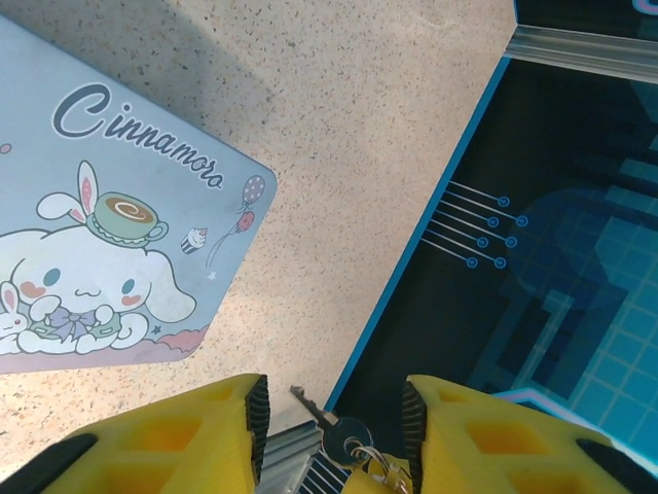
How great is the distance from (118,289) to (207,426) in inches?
5.74

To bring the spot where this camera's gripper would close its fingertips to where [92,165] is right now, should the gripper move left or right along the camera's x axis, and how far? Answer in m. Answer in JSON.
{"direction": "left", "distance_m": 0.094}

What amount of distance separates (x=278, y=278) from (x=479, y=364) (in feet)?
1.272

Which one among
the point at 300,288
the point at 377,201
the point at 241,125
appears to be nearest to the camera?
the point at 241,125

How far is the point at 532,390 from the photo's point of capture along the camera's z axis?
1.911 ft

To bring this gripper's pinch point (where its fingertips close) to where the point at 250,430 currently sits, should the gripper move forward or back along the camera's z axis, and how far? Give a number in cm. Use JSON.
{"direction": "back", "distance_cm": 1.7}

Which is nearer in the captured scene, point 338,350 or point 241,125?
point 241,125

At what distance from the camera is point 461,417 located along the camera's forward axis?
69 millimetres

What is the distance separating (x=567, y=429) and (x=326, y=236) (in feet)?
1.278

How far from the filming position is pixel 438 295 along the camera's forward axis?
26.48 inches

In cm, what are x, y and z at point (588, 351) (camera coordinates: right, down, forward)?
(36.5, 14.7, 55.6)

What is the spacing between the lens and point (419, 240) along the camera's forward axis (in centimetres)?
70.3

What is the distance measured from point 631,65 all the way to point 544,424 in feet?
2.319

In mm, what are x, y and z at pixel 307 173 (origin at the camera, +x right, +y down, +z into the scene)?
(-20, -69, 379)

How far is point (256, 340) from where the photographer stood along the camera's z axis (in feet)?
1.415

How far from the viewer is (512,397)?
59.4cm

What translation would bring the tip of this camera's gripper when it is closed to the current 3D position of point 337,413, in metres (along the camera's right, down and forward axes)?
(0.015, 0.269, 0.634)

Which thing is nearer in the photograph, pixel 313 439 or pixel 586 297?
pixel 586 297

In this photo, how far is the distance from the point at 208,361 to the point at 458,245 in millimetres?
454

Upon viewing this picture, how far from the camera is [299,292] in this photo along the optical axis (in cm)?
45.7

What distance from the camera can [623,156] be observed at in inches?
22.58

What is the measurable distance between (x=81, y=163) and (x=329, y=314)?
0.417 m

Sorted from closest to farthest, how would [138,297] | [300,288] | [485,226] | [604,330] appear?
1. [138,297]
2. [300,288]
3. [604,330]
4. [485,226]

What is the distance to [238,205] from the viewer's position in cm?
22.4

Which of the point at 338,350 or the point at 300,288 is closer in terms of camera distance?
the point at 300,288

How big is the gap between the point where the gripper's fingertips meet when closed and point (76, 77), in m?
0.138

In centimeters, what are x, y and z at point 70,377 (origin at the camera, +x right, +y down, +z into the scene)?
(-17.9, 9.0, 27.4)
